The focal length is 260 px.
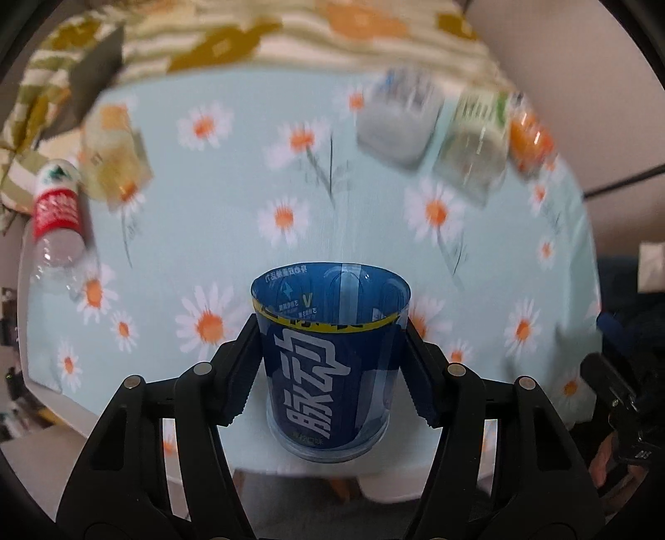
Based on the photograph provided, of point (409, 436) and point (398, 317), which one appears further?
point (409, 436)

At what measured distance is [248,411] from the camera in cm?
17.3

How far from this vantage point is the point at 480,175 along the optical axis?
9.64 inches

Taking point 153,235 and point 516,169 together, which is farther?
point 516,169

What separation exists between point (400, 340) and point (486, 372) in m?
0.193

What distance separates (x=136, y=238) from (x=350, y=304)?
206mm

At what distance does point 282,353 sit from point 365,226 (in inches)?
6.09

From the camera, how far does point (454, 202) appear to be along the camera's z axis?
0.233m

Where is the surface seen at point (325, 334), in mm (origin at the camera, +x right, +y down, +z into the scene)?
(-2, 24, 73)

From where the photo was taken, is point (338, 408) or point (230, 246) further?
point (230, 246)

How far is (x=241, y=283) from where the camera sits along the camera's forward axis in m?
0.195

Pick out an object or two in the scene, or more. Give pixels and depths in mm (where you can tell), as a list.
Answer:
- blue cup [330, 352]: 74 mm
- red-labelled bottle [57, 216]
- yellowish bottle [116, 166]

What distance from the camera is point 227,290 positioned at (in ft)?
0.632

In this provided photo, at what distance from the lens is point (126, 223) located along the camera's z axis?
0.191 metres

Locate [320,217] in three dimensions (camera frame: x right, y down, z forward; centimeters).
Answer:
(-0.8, -3.1, 21.3)

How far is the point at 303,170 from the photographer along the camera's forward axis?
21.9 cm

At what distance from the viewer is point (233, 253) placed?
0.199 metres

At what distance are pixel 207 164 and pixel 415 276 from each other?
216 millimetres
